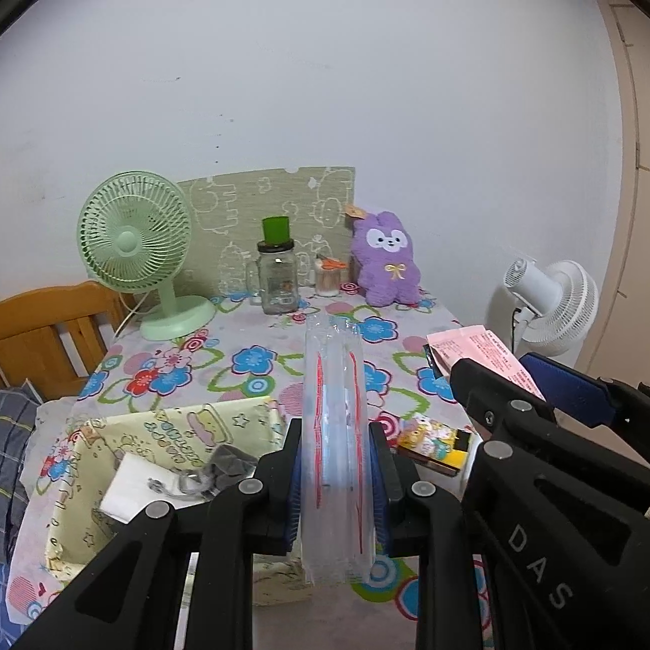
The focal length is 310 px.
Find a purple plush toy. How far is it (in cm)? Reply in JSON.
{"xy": [389, 276], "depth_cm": 60.9}
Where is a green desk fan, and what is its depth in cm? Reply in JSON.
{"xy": [134, 226], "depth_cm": 37.9}
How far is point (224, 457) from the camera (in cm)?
23.9
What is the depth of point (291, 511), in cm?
7.4
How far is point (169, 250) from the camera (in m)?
0.434
